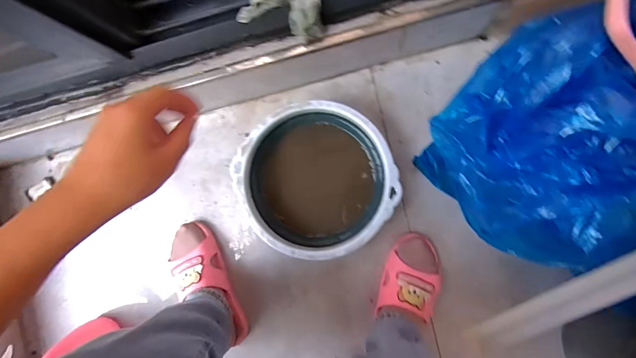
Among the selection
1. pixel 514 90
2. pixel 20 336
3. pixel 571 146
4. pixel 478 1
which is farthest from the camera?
pixel 20 336

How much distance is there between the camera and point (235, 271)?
1.990 feet

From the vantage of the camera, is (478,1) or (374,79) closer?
(478,1)

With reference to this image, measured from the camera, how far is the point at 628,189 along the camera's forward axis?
1.017 ft

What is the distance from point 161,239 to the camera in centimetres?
84.8

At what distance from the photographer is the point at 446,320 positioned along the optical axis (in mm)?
575

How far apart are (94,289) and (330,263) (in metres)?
0.519

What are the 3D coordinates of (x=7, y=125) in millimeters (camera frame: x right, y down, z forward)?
(-485, -83, 531)

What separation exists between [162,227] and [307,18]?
658 millimetres

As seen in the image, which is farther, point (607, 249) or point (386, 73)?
point (386, 73)

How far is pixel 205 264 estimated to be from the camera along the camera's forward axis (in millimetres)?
568

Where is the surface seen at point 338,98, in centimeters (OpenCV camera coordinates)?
(3.5, -14.0, 58.8)

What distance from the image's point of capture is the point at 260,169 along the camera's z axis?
55.2 cm

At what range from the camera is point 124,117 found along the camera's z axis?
9.96 inches

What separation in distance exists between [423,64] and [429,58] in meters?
0.012

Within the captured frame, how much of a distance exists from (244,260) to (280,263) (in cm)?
6.7

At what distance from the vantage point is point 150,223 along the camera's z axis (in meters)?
0.828

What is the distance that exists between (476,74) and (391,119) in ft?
0.657

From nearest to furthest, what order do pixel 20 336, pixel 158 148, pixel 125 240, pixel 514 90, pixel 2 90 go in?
pixel 158 148
pixel 514 90
pixel 2 90
pixel 20 336
pixel 125 240

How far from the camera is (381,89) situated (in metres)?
0.588

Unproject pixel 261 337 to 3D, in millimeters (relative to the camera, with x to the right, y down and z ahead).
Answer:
(-100, 282, 605)

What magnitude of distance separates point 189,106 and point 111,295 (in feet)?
2.107

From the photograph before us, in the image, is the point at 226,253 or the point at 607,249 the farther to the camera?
the point at 226,253
